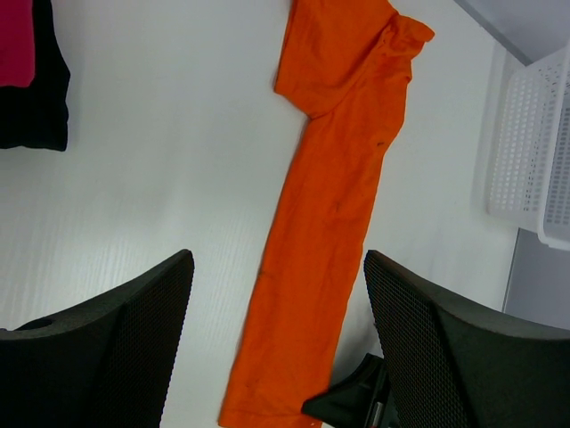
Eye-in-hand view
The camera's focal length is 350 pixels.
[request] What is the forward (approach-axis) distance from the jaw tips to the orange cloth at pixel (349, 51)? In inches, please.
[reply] Roughly 13.7 in
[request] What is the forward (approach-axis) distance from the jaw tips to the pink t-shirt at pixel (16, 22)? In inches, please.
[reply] Roughly 5.5 in
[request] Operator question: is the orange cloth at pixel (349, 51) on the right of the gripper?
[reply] Yep
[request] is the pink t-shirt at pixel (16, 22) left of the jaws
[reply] Yep
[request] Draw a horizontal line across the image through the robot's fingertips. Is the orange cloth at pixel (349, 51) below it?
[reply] Nope
